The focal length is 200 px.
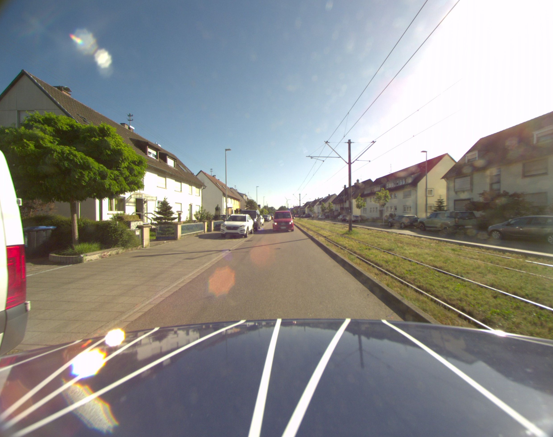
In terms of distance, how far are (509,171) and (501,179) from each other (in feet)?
3.23

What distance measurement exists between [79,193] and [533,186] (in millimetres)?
31822

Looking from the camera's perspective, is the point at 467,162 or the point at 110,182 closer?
the point at 110,182

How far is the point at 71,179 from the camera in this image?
224 inches

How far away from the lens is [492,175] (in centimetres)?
2170

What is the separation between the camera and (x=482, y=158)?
77.6 ft

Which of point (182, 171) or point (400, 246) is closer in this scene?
point (400, 246)

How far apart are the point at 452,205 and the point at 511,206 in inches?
502

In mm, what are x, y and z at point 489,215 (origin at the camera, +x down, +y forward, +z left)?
(-259, 15889, -16929)

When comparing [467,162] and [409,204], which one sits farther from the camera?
[409,204]

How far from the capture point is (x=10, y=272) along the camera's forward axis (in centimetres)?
199

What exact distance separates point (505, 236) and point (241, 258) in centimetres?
1524

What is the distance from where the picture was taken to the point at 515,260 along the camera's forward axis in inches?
265

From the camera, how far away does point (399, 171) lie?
46.1 metres

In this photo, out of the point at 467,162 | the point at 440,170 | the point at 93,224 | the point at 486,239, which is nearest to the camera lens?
the point at 93,224

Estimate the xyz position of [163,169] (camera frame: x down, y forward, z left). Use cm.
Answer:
(-492, 2051, 1125)

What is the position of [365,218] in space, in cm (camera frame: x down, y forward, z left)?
(8, 4339, -1902)

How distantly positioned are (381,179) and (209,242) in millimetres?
53027

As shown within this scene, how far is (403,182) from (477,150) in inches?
566

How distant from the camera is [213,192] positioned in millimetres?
42835

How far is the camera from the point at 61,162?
550 centimetres

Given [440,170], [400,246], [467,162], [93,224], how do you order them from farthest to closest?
[440,170] > [467,162] > [400,246] > [93,224]

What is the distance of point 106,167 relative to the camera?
7.59 m
